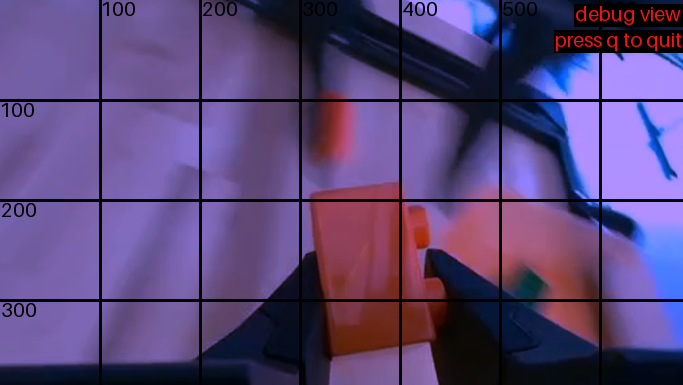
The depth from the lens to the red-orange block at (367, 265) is 8.6 centimeters.
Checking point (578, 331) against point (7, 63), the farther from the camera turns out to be point (578, 331).
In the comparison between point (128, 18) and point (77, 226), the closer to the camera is point (77, 226).
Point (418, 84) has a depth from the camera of 52.3 centimeters.
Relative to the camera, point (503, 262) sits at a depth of 42.3 centimeters.
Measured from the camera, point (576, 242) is 42.2 centimeters away.
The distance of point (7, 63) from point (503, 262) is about 44.4 centimeters.
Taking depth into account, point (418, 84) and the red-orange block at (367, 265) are 46.7 centimeters apart.
